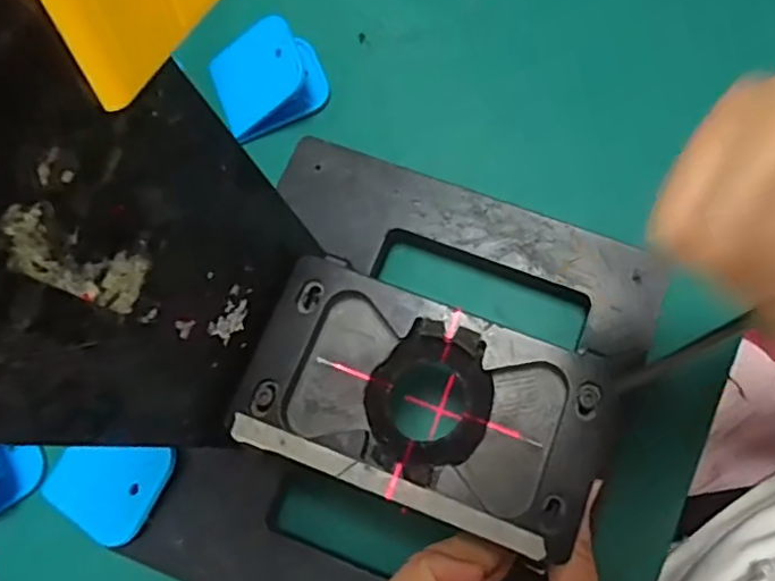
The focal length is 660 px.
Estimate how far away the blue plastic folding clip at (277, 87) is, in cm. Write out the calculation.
Edges: (217, 97), (317, 56)
True size ≈ 5.6 cm
Size in pixels = sqrt((317 - 217)^2 + (97 - 56)^2) = 108 px
Distance from the camera = focal length * true size / size in pixels = 660 * 5.6 / 108 = 34.2 cm
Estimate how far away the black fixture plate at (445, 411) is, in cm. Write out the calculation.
Edges: (263, 337), (601, 473)
True size ≈ 13.4 cm
Size in pixels = sqrt((601 - 263)^2 + (473 - 337)^2) = 364 px
Distance from the camera = focal length * true size / size in pixels = 660 * 13.4 / 364 = 24.3 cm
